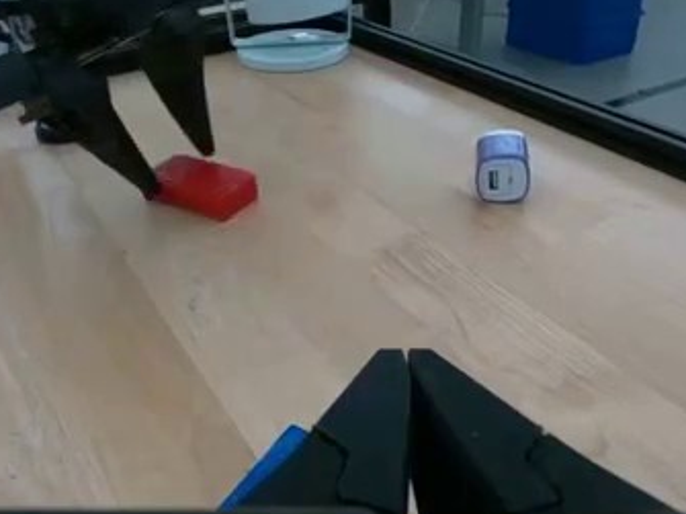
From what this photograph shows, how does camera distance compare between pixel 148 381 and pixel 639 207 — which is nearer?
pixel 148 381

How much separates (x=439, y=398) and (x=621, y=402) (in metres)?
0.194

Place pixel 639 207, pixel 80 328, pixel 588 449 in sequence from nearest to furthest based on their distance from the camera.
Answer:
pixel 588 449 < pixel 80 328 < pixel 639 207

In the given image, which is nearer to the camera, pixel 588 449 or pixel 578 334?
pixel 588 449

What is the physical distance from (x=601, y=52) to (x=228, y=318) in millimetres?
3217

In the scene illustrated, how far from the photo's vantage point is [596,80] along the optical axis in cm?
291.3

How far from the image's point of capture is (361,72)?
57.9 centimetres

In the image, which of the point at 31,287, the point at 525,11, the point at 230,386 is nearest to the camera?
the point at 230,386

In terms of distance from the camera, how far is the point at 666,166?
0.401 meters

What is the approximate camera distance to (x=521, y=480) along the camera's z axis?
63mm

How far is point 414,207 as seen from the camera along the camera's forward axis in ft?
1.245

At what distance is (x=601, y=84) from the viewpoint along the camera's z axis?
288.7 centimetres

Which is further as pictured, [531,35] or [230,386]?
[531,35]

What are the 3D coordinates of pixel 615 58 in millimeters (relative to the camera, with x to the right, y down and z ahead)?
(1289, -940, 3150)

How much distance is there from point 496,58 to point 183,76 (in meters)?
3.025

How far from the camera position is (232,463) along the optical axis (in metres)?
0.234

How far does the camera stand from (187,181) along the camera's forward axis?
15.35 inches

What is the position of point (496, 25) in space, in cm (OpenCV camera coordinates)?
(81.3, -122.5, 352.6)

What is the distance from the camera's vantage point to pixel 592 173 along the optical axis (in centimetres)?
40.7

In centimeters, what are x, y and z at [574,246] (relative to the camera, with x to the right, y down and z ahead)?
(11.8, -0.5, 34.1)

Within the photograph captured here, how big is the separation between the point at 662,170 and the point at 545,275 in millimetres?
140

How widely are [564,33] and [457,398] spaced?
10.816 feet

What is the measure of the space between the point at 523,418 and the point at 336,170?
0.354 meters
